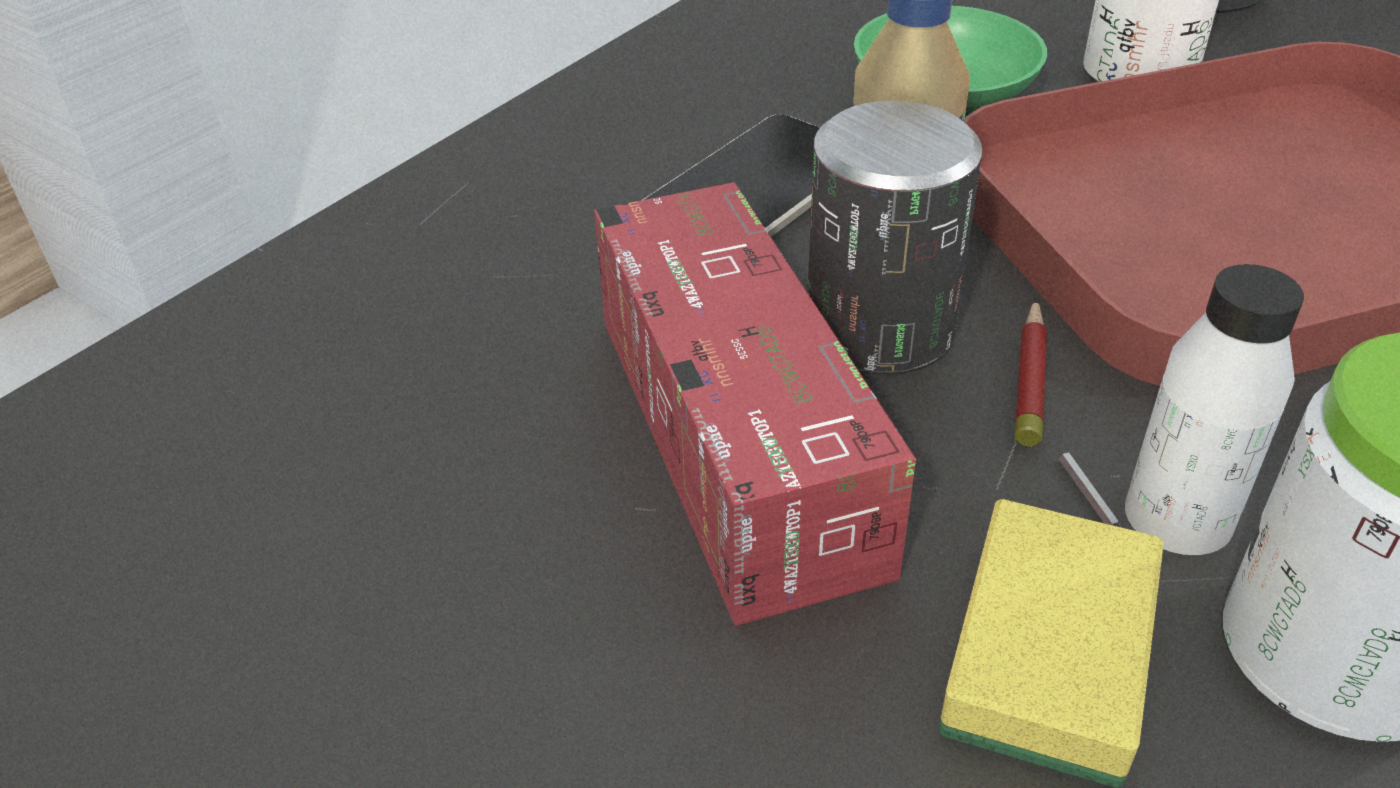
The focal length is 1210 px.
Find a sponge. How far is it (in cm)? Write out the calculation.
Location: (1056, 643)
Edges: (965, 619), (1148, 664)
Size in the image = √((1148 − 965)² + (664 − 619)²) = 188 px
Physical size ≈ 6.4 cm
Depth = focal length × physical size / size in the image = 1210 × 6.4 / 188 = 41.2 cm
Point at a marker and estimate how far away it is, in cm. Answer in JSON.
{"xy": [1031, 379], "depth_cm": 56.0}
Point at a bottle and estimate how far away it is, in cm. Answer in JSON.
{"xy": [1216, 412], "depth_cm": 44.6}
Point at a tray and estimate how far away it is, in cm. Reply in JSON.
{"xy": [1204, 196], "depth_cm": 68.7}
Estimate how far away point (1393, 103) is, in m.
0.760
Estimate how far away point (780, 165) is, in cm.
71.3
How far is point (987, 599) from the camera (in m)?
0.448
